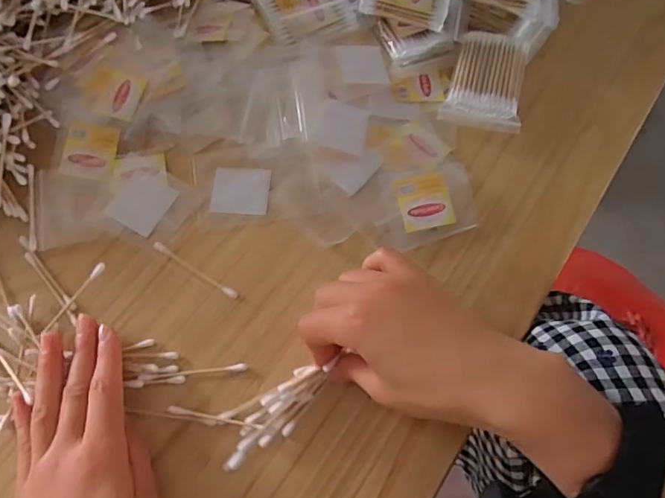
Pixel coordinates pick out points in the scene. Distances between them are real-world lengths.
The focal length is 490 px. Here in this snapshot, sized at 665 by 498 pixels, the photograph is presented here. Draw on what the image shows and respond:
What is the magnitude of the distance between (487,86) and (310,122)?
0.15m

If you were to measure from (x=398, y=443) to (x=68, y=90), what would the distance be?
349 mm

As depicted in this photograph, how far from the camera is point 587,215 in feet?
1.20

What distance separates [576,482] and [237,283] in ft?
0.75

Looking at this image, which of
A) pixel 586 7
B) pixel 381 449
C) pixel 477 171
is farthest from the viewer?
pixel 586 7

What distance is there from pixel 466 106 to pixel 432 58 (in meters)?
0.06

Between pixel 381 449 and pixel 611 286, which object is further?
pixel 611 286

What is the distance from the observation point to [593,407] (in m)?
0.23

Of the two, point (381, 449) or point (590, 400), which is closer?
point (590, 400)

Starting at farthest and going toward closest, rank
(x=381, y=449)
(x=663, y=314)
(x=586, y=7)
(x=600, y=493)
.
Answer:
(x=663, y=314), (x=586, y=7), (x=381, y=449), (x=600, y=493)

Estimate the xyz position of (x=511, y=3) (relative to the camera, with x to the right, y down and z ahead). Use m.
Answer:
(0.152, -0.207, 0.414)

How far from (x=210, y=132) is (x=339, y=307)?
19.5cm

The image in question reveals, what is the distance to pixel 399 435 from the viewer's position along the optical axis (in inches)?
12.02

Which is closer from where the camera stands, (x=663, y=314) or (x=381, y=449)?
(x=381, y=449)

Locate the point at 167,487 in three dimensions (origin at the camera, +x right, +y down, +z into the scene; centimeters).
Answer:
(-9.7, 14.1, 28.7)

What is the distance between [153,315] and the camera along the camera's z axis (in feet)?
1.07

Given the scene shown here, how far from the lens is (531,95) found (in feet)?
1.36

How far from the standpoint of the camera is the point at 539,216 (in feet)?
1.21

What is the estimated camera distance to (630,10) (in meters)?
0.46

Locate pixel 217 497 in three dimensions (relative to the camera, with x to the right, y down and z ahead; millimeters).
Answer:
(-68, 146, 286)

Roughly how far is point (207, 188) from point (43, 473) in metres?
0.20

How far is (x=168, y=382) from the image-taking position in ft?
1.01

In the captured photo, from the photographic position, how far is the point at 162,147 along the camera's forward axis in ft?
1.22
